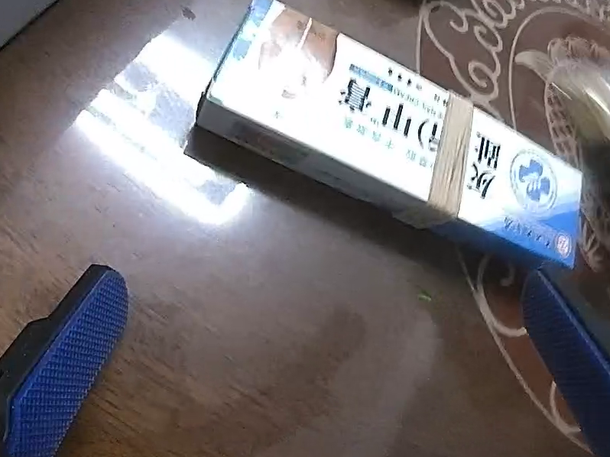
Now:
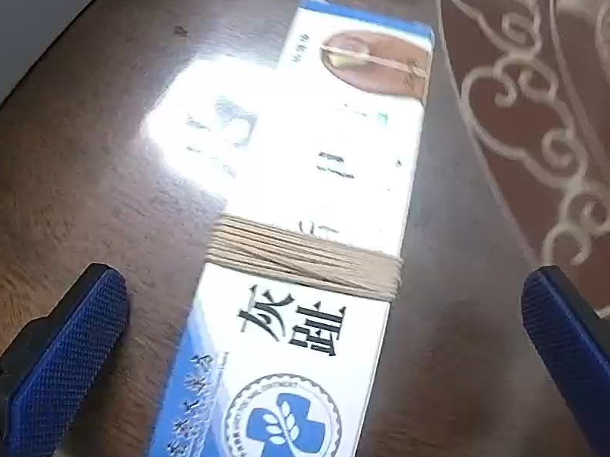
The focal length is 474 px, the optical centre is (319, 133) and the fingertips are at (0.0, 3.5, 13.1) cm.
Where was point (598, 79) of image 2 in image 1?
[540, 131]
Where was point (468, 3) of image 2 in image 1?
[443, 43]
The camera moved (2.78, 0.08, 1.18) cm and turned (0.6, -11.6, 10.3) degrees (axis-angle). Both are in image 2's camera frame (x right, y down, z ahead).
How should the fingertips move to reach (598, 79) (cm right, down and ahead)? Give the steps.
In image 1: (540, 131)
Lens distortion: too large to triangulate
Depth by eye ≈ 17.8 cm
Right of the camera ≈ 12.0 cm
Down from the camera ≈ -2.3 cm
From the fingertips = (right, down, depth) - fingertips = (12.0, -2.3, 17.8) - (0.0, 3.5, 13.1) = (12.0, -5.8, 4.7) cm
If I closed now, would that point be between the fingertips? no
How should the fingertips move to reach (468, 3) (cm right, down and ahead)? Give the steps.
In image 1: (443, 43)
Lens distortion: too large to triangulate
Depth by eye ≈ 18.5 cm
Right of the camera ≈ 6.2 cm
Down from the camera ≈ -5.4 cm
From the fingertips = (right, down, depth) - fingertips = (6.2, -5.4, 18.5) - (0.0, 3.5, 13.1) = (6.2, -8.9, 5.4) cm
If I closed now, would that point be between the fingertips? no
